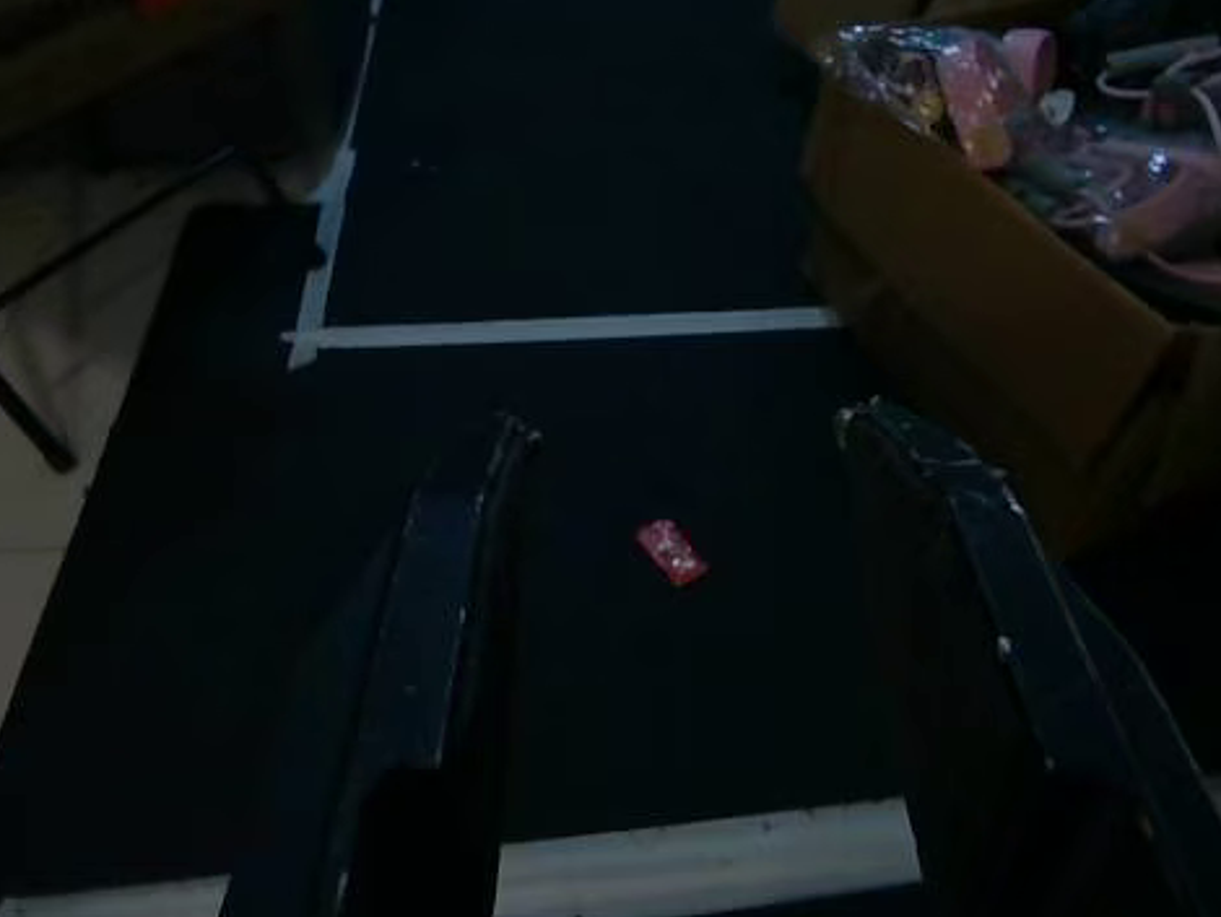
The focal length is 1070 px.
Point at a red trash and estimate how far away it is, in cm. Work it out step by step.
Position in the image: (671, 552)
Endpoints: (651, 526), (692, 577)
Apparent size = sqrt((692 - 651)**2 + (577 - 526)**2) = 65 px
Actual size ~ 6.4 cm
Distance from the camera = focal length * actual size / apparent size = 1070 * 6.4 / 65 = 105.4 cm
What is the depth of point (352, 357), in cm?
123.4
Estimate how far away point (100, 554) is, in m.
1.029
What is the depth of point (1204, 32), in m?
1.047
